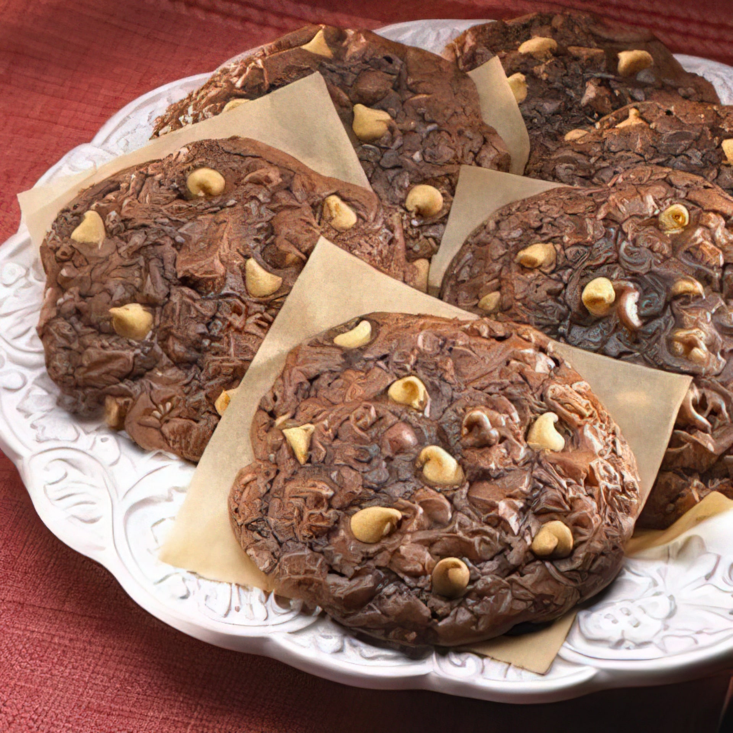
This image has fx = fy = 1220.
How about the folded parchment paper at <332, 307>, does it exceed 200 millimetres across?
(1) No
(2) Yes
(1)
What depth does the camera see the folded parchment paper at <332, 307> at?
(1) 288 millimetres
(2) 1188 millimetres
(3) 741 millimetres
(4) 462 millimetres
(1)
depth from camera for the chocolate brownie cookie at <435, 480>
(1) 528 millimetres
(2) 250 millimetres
(2)
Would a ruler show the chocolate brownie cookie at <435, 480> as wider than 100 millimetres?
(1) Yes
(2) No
(2)
